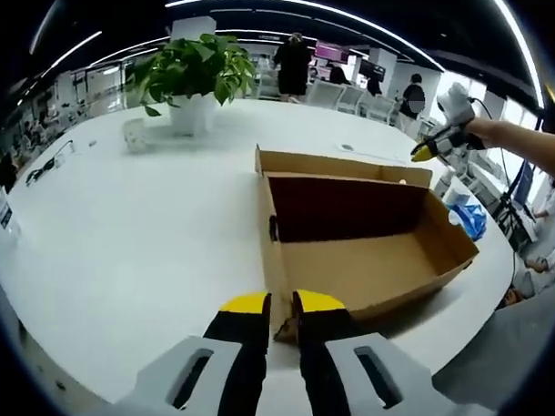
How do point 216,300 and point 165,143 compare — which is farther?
point 165,143

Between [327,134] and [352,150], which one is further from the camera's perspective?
[327,134]

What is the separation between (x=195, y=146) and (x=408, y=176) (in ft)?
1.638

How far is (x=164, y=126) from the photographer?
542mm

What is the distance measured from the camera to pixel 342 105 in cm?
236.5

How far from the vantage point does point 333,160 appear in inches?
14.85

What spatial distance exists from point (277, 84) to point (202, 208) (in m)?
2.999

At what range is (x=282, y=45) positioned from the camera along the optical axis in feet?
6.540

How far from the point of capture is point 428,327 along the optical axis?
16.4cm

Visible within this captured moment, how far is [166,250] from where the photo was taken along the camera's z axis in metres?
0.219

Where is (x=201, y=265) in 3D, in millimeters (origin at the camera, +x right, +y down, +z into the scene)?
(-93, 69, 214)

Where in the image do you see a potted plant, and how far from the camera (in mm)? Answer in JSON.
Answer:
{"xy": [195, 67], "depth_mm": 325}

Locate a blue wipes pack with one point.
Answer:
[469,218]

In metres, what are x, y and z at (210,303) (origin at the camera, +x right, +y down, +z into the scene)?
(-0.073, 0.103, 0.181)

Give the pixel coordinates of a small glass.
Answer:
(136, 134)

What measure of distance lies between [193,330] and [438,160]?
1179mm

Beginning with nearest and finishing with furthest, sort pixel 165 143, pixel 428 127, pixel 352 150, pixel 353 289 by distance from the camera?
pixel 353 289 → pixel 165 143 → pixel 352 150 → pixel 428 127

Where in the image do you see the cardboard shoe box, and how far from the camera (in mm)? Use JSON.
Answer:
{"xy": [368, 263], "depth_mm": 241}

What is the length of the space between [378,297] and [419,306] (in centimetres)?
7.8

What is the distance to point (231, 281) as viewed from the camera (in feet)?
0.674

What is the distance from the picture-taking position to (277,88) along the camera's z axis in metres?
2.625
